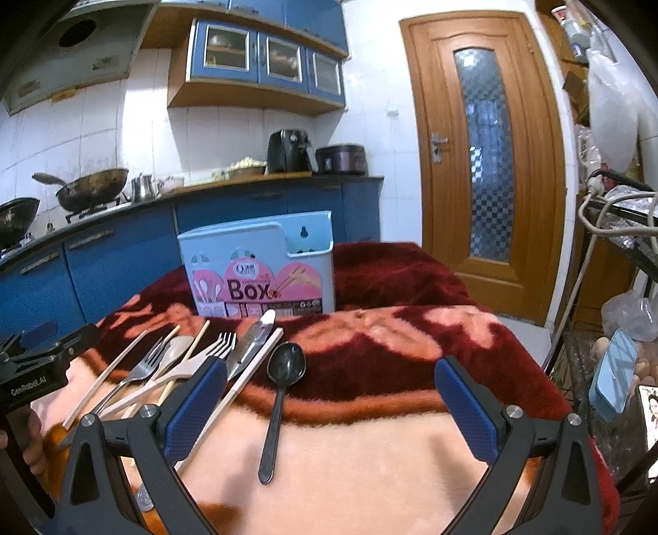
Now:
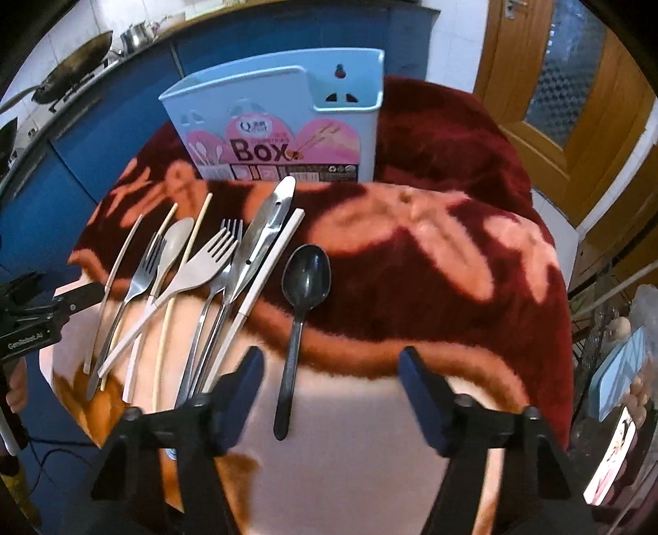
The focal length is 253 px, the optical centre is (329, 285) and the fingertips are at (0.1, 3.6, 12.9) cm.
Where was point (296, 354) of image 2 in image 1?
[279, 415]
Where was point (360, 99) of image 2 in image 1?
[319, 249]
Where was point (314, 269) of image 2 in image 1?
[294, 354]
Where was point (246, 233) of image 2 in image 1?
[238, 343]
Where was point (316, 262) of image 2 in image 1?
[294, 350]
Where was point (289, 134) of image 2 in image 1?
[271, 276]
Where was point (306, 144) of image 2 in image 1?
[283, 284]
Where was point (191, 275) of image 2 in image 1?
[191, 367]
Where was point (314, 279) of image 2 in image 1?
[294, 362]
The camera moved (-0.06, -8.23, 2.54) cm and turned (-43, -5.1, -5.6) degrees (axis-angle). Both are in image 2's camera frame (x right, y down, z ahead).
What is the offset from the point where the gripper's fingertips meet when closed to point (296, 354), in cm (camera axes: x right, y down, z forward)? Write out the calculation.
Match in image 1: (279, 415)
Lens distortion: too large to triangulate
Depth ≈ 14.1 cm
Right of the camera ≈ -1.9 cm
Down from the camera ≈ 4.0 cm
Offset = (right, down, depth) − fingertips = (-1.9, 4.0, 14.1) − (0.1, 3.6, 12.9) = (-2.0, 0.4, 1.2) cm
Would closing now pinch that exact spot? maybe
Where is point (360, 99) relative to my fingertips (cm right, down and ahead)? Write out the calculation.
Match in image 1: (319, 249)
Lens distortion: too large to triangulate
Depth ≈ 17.9 cm
Right of the camera ≈ 2.8 cm
Down from the camera ≈ -16.6 cm
Offset = (right, down, depth) − fingertips = (2.8, -16.6, 17.9) − (0.1, 3.6, 12.9) = (2.7, -20.2, 5.0) cm
Would closing now pinch that exact spot? no
